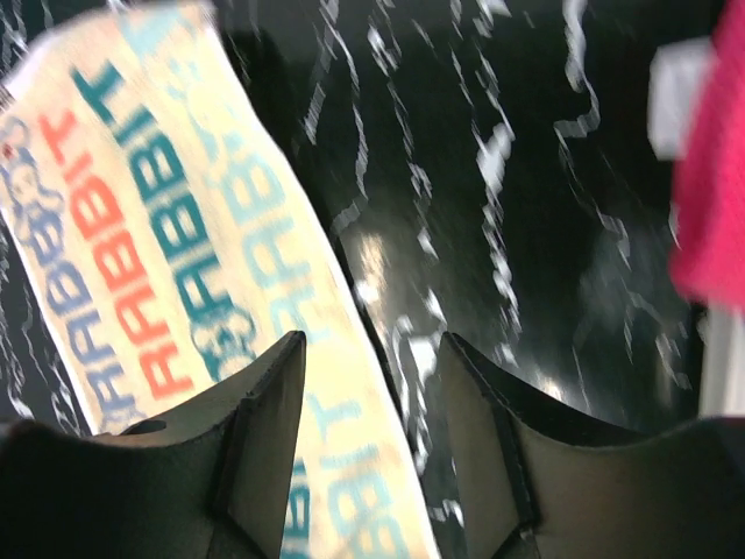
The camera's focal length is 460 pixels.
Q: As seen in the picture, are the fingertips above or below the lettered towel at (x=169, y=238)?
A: Below
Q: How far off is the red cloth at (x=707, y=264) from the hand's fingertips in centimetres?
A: 9.6 centimetres
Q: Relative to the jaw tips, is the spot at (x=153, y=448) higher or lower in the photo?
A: Lower
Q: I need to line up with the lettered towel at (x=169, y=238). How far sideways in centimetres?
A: Left: 13.3 centimetres
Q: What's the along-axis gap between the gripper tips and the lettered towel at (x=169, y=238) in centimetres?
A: 13.4 centimetres
